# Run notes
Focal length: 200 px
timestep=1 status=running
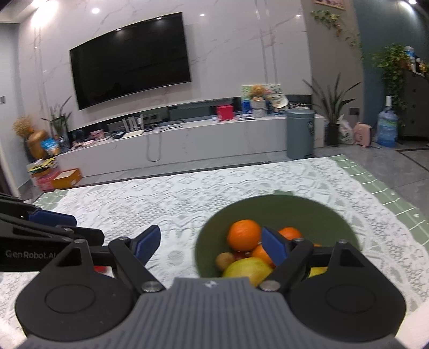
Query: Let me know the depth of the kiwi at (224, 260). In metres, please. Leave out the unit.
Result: 0.25
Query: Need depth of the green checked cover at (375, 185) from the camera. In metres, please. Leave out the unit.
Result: 0.40
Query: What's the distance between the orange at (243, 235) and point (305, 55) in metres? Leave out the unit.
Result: 2.10
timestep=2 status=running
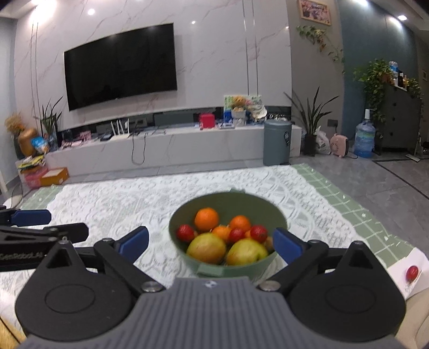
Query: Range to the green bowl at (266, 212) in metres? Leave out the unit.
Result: 0.38
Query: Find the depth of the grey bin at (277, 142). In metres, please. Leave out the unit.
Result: 1.65
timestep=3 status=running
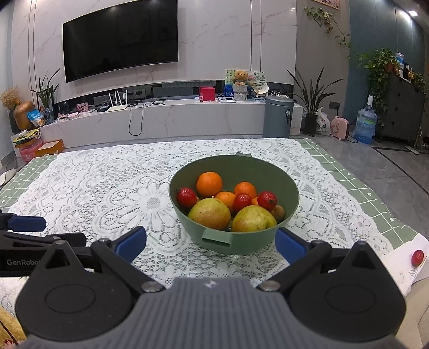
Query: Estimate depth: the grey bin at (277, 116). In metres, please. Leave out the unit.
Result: 1.57
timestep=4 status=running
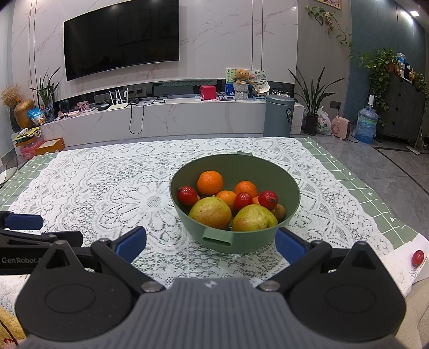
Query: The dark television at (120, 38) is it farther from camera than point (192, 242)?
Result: Yep.
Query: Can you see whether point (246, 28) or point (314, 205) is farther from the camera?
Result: point (246, 28)
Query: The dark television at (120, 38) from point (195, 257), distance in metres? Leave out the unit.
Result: 2.01
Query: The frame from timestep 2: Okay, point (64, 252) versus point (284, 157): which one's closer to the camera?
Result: point (64, 252)
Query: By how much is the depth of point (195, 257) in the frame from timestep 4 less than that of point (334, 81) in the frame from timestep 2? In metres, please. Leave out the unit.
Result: 1.57
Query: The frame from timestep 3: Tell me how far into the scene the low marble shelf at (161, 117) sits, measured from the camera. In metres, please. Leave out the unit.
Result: 1.73
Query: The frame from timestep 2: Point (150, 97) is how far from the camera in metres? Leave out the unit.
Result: 1.84
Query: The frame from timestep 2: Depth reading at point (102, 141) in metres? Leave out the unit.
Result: 1.79
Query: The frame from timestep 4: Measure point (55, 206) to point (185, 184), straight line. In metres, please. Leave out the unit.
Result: 0.32
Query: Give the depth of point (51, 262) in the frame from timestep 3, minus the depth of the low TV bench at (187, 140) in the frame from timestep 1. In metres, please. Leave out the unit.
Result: -1.66
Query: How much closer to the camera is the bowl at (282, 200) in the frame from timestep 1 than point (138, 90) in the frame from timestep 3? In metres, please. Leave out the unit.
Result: 1.50
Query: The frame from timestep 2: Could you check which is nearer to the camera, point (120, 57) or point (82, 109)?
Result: point (120, 57)
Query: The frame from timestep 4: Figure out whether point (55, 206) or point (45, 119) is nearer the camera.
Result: point (55, 206)
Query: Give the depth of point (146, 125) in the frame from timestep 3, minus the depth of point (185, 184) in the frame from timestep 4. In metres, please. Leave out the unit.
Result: 1.40
